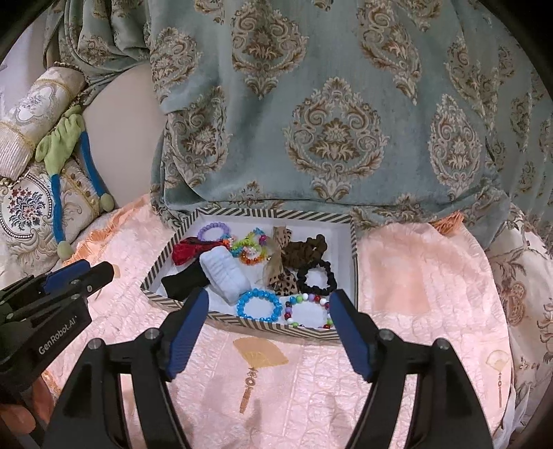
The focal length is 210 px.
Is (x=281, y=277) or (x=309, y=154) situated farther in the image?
(x=309, y=154)

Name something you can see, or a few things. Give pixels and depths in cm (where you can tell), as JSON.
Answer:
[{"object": "white fluffy band", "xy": [225, 273]}, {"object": "multicolour bead bracelet", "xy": [308, 309]}, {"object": "black scrunchie", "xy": [317, 277], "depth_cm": 32.0}, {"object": "pink quilted bedspread", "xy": [415, 294], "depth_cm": 26.3}, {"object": "blue bead bracelet", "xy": [259, 305]}, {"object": "striped box", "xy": [166, 263], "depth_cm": 36.2}]

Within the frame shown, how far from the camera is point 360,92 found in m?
0.32

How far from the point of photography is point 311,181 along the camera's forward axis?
40.8cm

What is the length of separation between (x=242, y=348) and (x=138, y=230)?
0.42 meters

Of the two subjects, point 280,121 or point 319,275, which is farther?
point 280,121

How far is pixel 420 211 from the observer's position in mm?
361

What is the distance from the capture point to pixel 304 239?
38.3 cm

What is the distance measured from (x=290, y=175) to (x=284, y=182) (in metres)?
0.02

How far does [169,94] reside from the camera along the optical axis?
15.03 inches

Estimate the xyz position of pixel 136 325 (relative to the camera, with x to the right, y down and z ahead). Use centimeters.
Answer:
(-21.0, 14.5, 27.1)

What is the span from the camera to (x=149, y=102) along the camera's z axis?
45.7cm

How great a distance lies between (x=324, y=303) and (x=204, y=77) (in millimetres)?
540

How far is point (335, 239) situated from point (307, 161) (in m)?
0.16

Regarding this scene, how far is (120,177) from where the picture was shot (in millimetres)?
632

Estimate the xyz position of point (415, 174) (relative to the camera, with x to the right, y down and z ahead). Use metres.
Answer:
(0.301, -0.124, 0.341)

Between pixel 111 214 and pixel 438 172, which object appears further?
pixel 111 214

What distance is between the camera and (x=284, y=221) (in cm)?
41.5
